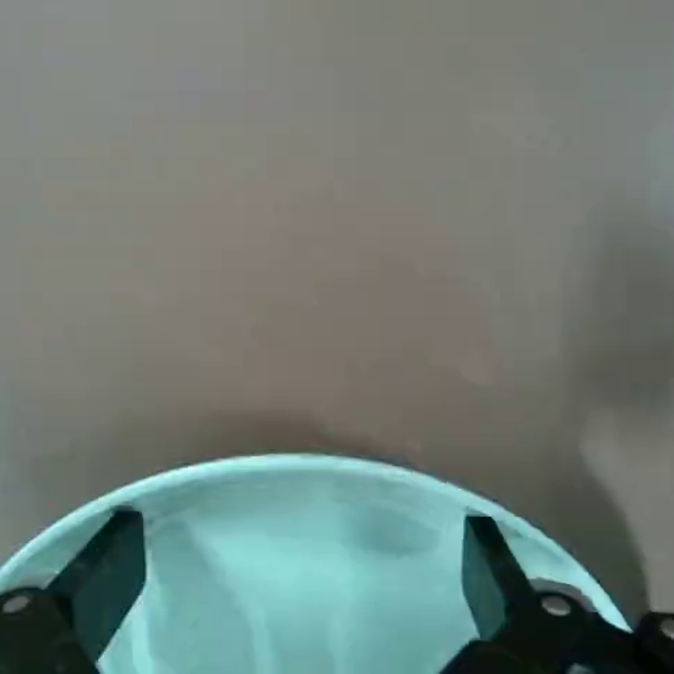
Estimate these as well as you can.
**Sideways and up-down adjustment to point the claw at the green plate near (306, 576)?**
0.0 cm left, 1.6 cm down

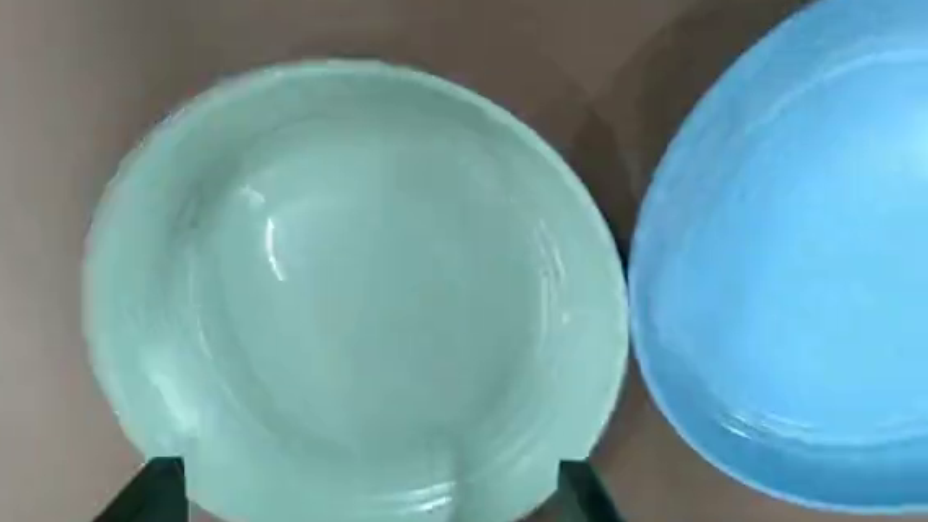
**Sideways and up-down adjustment to point the claw at the blue plate near (798, 271)?**
15.8 cm right, 3.6 cm up

